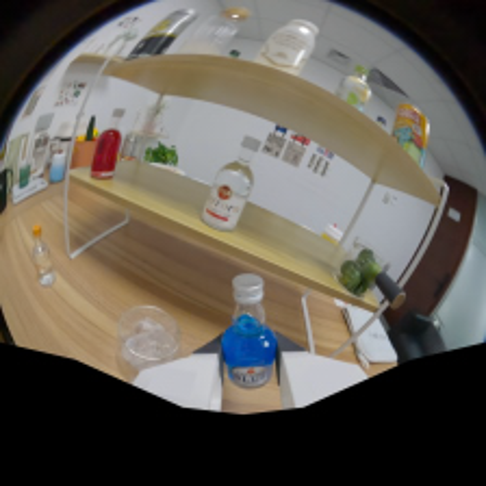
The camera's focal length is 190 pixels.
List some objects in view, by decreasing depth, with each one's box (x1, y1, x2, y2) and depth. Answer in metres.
- green potted plant: [143, 141, 178, 167]; 1.200 m
- clear glass bottle: [119, 113, 139, 161]; 0.537 m
- white notebook: [343, 306, 397, 362]; 0.336 m
- wooden two-tier shelf: [69, 54, 440, 310]; 0.222 m
- clear glass jar: [334, 239, 388, 297]; 0.184 m
- clear glass bottle: [202, 137, 260, 230]; 0.171 m
- red liquid bottle: [91, 108, 124, 178]; 0.168 m
- clear glass cup: [117, 306, 180, 371]; 0.163 m

